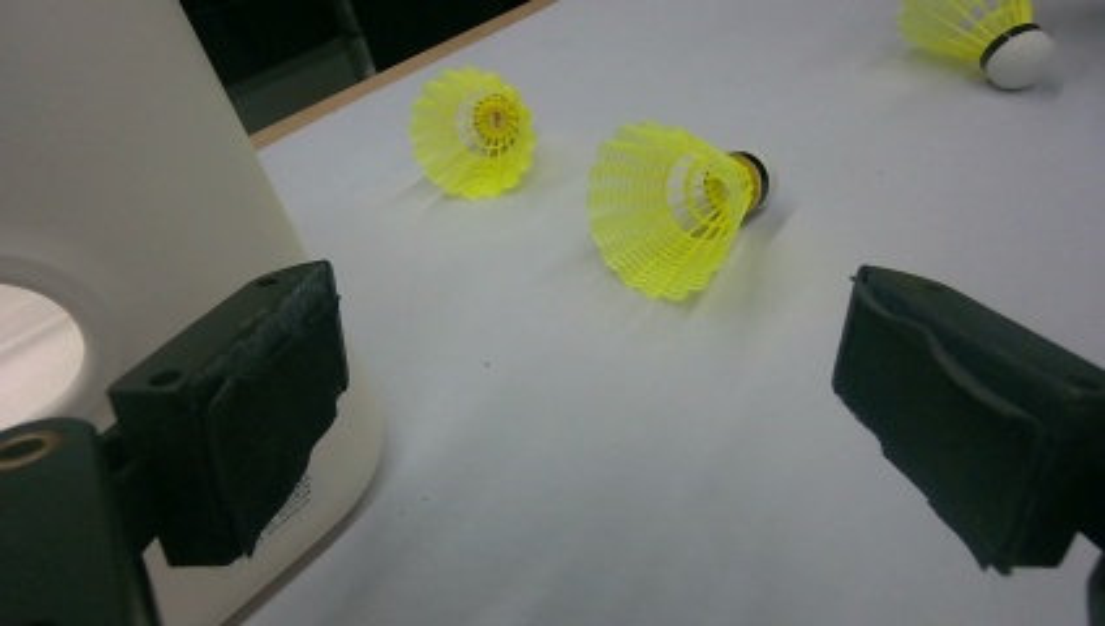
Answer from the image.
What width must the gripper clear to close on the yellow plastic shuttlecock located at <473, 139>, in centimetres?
6.3 centimeters
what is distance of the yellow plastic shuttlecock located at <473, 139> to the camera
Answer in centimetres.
30.1 centimeters
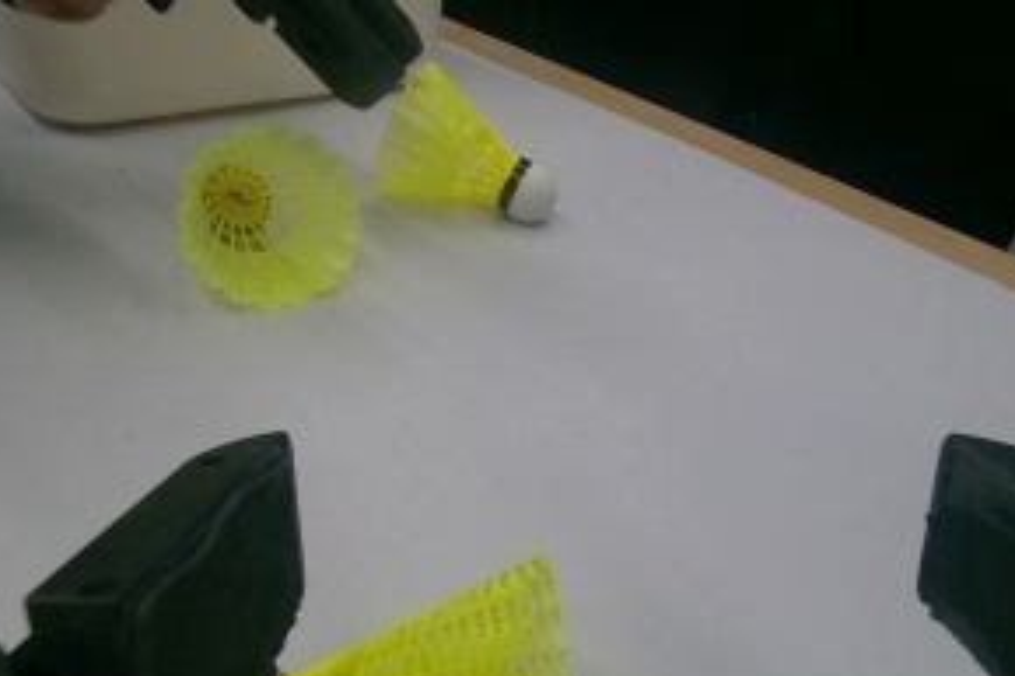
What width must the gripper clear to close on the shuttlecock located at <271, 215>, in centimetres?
6.3 centimeters
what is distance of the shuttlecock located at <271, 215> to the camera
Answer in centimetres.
28.5 centimeters
